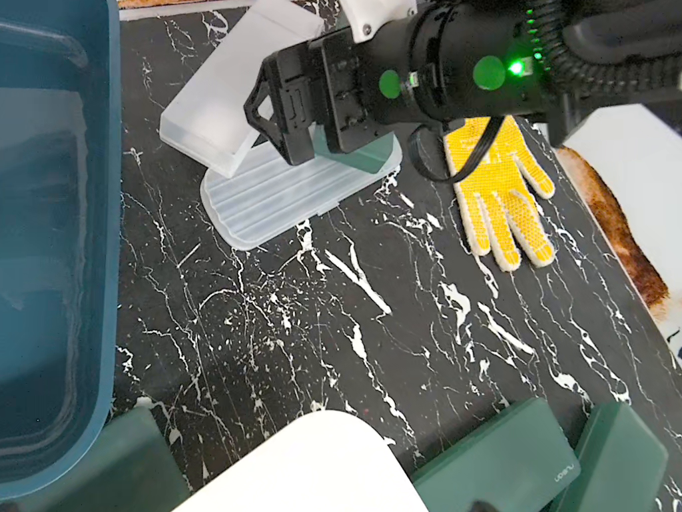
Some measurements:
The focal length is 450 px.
(1) In this image, is the surface at column 617, row 227 over 70 inches away from the camera?
Solution: No.
(2) In this image, is the surface at column 174, row 227 over 20 inches away from the camera?
Solution: No.
(3) In this image, is the surface at column 631, row 337 over 30 inches away from the camera?
Solution: No.
